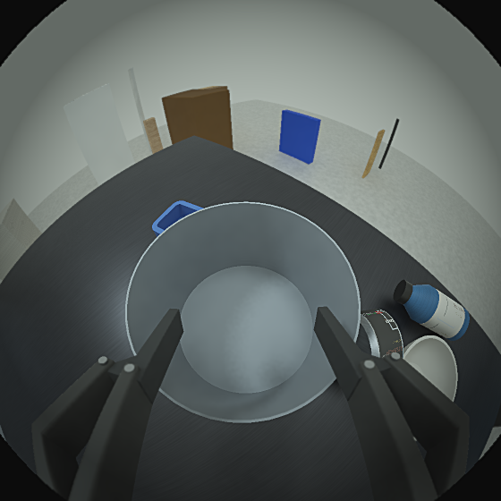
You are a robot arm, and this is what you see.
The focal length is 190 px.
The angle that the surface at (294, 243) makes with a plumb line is 1°.
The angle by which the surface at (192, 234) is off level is 90°.
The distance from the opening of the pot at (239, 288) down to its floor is 10 cm.
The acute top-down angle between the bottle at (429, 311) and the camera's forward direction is 57°.
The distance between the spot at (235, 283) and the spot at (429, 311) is 25 cm.
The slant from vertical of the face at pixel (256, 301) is 90°.
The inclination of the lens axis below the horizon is 55°.
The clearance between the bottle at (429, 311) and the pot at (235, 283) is 11 cm.
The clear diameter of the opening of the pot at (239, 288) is 16 cm.
